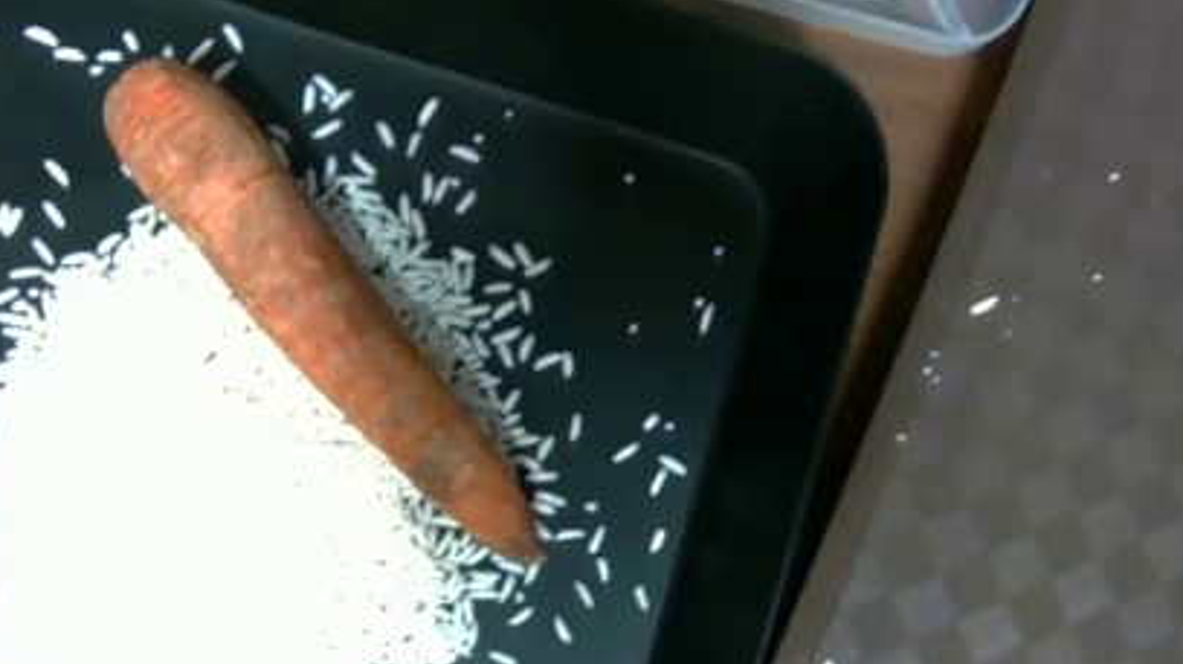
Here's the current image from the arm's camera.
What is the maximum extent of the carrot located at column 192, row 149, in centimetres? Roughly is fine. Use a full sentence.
End to end, the carrot located at column 192, row 149 spans about 13 centimetres.

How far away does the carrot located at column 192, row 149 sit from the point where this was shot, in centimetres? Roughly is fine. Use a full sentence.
From the lens, the carrot located at column 192, row 149 is about 17 centimetres away.

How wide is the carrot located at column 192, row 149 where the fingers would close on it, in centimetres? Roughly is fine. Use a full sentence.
The carrot located at column 192, row 149 has a width of 2 centimetres.

